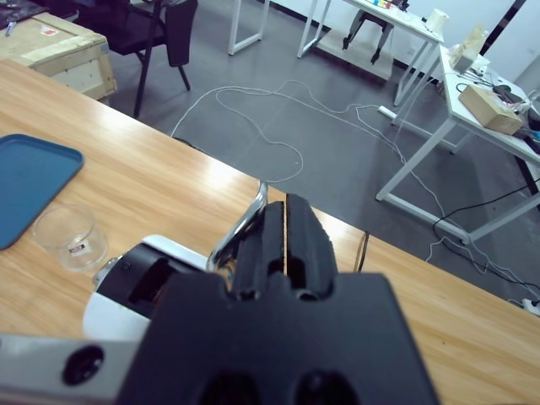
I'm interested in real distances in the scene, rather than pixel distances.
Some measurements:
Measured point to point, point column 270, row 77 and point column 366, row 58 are 5 feet apart.
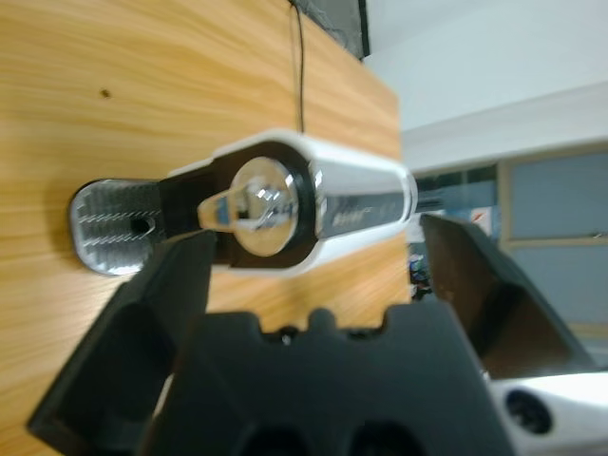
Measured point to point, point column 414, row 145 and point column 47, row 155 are 7 feet apart.
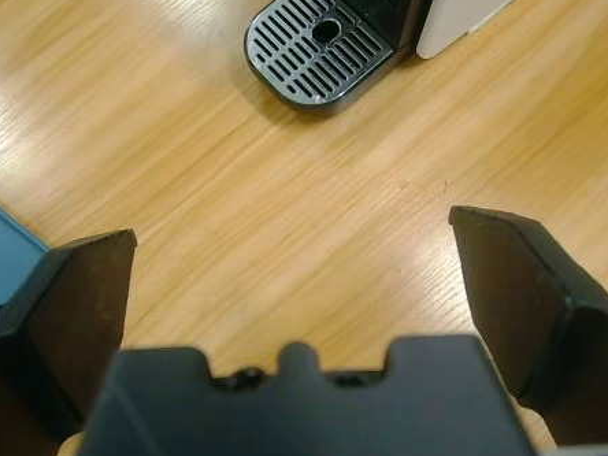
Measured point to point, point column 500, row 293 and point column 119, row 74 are 1 foot apart.
